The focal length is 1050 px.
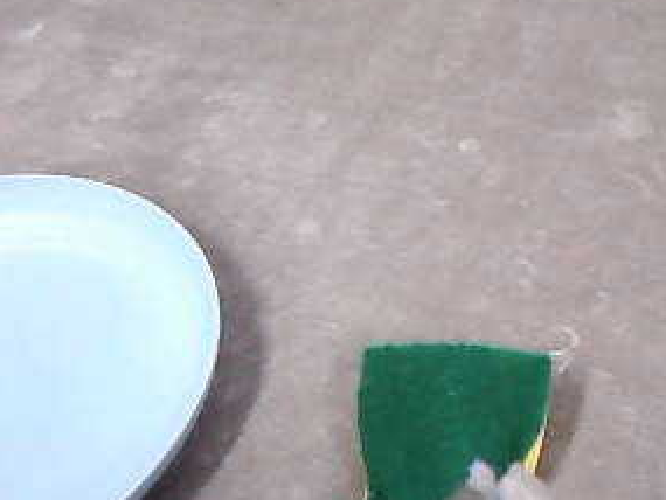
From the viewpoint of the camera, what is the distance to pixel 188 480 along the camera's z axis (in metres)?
0.39

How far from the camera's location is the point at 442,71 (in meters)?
0.53

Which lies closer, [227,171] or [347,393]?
[347,393]

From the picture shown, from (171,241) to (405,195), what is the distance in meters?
0.10

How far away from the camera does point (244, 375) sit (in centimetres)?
41.7

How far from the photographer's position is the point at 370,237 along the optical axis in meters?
0.46

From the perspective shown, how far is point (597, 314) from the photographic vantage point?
40.8 centimetres

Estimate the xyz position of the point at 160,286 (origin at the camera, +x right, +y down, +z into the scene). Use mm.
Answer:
(-68, 15, 440)

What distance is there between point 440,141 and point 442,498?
8.21 inches

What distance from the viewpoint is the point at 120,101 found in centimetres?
54.8

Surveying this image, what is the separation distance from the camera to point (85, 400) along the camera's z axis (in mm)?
414

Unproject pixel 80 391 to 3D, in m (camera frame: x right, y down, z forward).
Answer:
(-0.094, 0.054, 0.417)

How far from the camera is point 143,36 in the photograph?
58.4cm

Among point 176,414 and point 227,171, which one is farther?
point 227,171

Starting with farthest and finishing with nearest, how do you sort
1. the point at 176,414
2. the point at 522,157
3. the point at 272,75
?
the point at 272,75
the point at 522,157
the point at 176,414

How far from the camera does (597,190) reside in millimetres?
454

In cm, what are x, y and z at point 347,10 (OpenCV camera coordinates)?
(0.8, -12.8, 57.4)

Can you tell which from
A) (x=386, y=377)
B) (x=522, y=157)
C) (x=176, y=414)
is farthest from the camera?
(x=522, y=157)

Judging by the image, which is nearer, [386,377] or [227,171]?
[386,377]

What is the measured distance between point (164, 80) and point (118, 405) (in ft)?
0.67

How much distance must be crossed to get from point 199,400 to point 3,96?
25.2 centimetres

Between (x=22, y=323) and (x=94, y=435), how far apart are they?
6.9 cm

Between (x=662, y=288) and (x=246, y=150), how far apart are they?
8.15 inches
